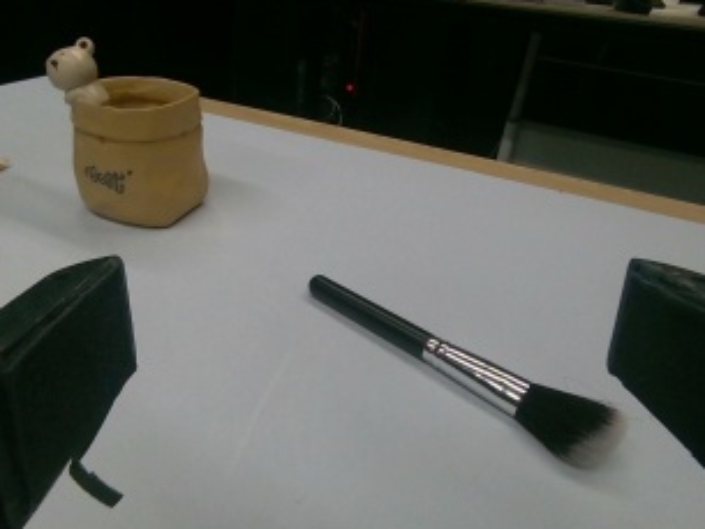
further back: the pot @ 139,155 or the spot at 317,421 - The pot @ 139,155.
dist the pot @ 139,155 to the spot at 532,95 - 149 centimeters.
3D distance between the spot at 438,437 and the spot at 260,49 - 146 centimeters.
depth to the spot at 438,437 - 20 centimeters.
